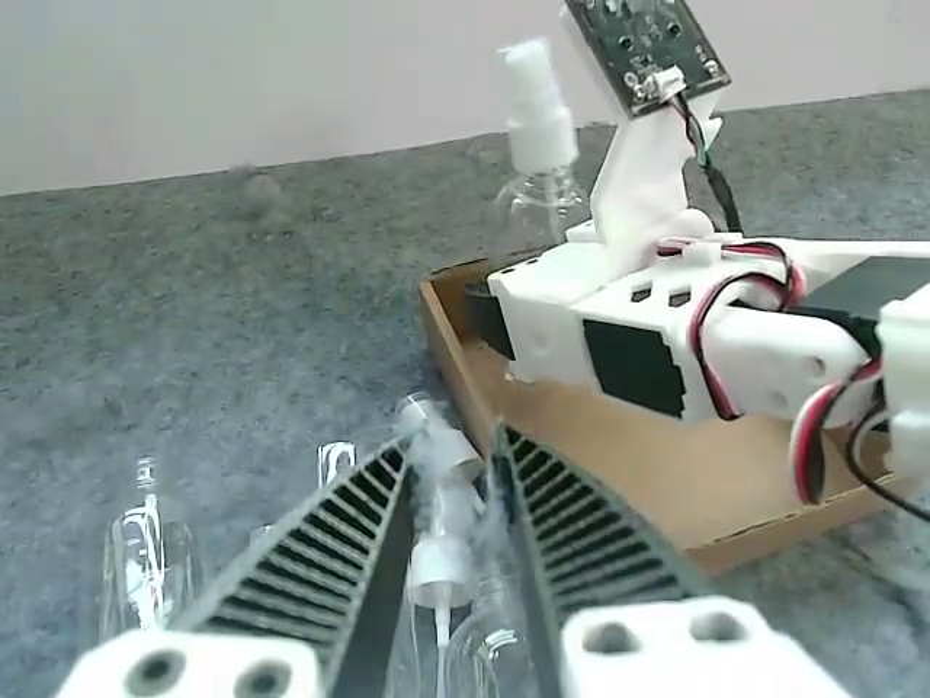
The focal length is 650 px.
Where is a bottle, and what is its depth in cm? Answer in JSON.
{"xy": [153, 566], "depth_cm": 24.4}
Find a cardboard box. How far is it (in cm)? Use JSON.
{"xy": [712, 483], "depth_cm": 26.5}
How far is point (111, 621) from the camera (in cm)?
23.0
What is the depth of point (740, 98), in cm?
47.7
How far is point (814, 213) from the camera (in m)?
0.39
